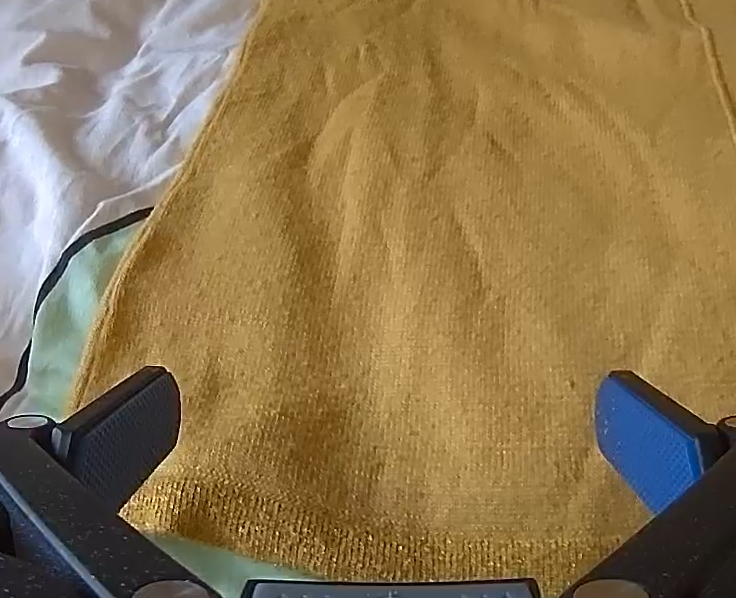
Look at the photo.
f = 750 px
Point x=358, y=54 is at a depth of 29.7 cm.
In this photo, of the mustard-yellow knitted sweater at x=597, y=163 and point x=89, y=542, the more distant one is the mustard-yellow knitted sweater at x=597, y=163.
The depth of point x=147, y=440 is 12.6 cm.
